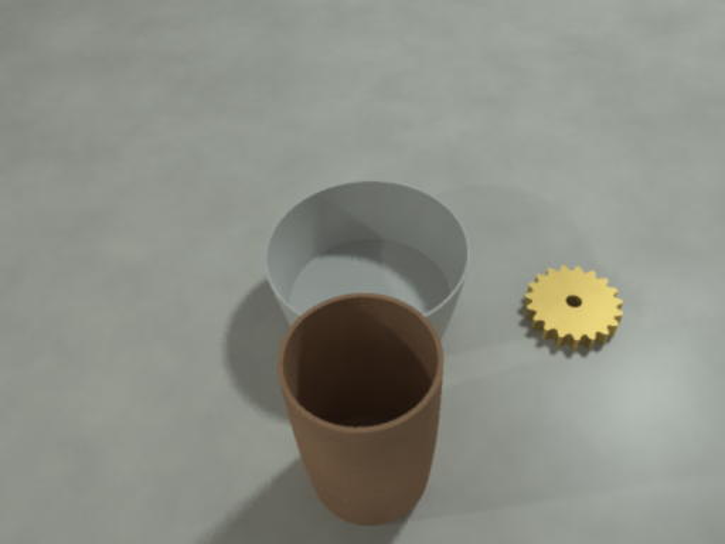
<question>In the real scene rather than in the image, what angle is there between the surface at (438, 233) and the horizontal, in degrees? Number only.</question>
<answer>81</answer>
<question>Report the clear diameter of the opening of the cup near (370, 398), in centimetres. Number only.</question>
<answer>5.9</answer>
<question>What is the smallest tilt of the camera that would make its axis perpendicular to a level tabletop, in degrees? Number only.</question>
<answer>41</answer>
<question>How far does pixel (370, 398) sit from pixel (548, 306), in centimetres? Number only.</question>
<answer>11.4</answer>
